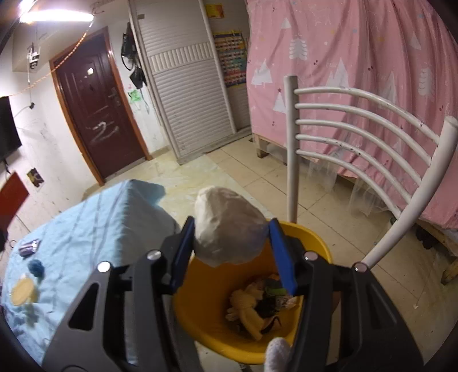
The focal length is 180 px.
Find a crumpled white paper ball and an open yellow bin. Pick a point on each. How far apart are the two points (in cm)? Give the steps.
Crumpled white paper ball: at (229, 226), depth ≈ 10.1 cm
Open yellow bin: at (206, 309), depth ≈ 28.4 cm
Offset across the image ≈ 23.9 cm
Depth offset = 28.4 - 10.1 = 18.3 cm
Total distance = √(offset across the image² + depth offset²) = √(23.9² + 18.3²) = 30.1 cm
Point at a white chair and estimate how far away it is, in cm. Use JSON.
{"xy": [292, 152], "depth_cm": 40.2}
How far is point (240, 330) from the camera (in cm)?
28.2
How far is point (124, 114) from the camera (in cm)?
187.3
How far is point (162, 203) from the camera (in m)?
1.465
